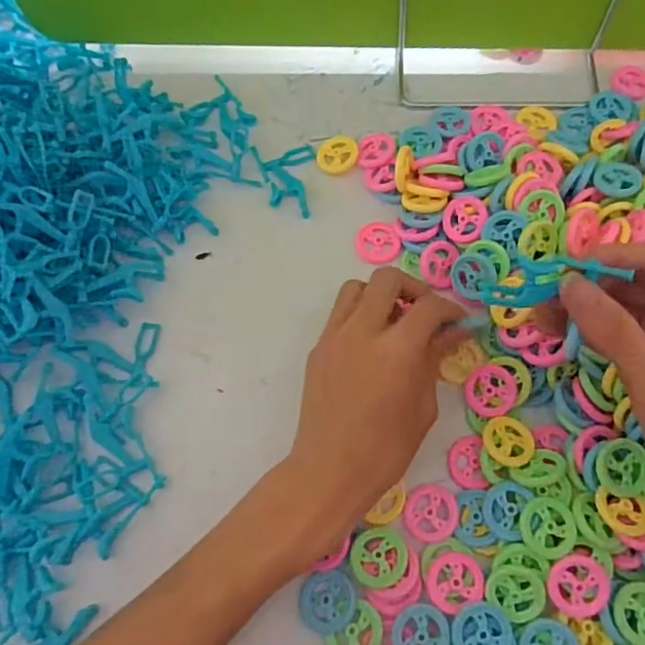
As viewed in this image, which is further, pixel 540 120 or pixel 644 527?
pixel 540 120

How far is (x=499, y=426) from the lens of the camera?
12.87 inches

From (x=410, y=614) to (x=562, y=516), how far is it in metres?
0.09

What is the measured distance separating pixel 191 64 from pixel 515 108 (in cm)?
24.1

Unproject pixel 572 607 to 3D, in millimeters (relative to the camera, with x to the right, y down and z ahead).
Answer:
(128, 143, 288)

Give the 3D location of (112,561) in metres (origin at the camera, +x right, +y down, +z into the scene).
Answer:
(-0.108, 0.126, 0.332)

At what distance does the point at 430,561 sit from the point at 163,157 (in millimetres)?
309

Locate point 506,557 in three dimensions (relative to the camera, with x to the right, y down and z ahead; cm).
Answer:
(9.8, 12.1, 30.1)

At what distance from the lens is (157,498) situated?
0.35 meters

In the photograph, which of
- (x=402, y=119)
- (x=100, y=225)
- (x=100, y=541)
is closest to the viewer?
(x=100, y=541)

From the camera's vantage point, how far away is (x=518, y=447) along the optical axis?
1.061 feet

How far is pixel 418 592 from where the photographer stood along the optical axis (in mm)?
310

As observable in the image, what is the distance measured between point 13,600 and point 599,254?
34.0 cm

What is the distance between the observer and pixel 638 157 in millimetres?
369

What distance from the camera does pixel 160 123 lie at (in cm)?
42.6

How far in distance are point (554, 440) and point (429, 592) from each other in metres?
0.11

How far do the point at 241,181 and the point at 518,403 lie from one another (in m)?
0.23

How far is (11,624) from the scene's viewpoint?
1.069ft

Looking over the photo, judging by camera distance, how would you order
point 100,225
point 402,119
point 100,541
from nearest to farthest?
point 100,541 < point 100,225 < point 402,119

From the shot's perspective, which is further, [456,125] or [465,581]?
[456,125]

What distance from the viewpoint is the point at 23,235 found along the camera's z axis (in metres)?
0.35

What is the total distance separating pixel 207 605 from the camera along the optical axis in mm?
274

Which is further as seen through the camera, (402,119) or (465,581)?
(402,119)
